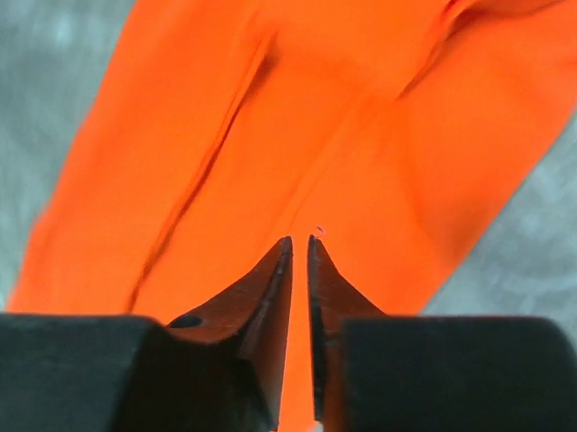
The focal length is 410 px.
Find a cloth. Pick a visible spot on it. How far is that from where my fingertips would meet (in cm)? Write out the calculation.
Where the fingertips would meet: at (299, 247), depth ≈ 14.9 cm
Cloth: at (369, 98), depth ≈ 22.2 cm
Ahead = object depth − fingertip depth = 22.2 − 14.9 = 7.3 cm
Right of the fingertips ≈ 3.6 cm
Down from the fingertips ≈ -7.2 cm
Distance = √(ahead² + right² + down²) = √(7.3² + 3.6² + (-7.2)²) = 10.9 cm
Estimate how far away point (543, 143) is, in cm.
21.5
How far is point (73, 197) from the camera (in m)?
0.269
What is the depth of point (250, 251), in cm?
25.6
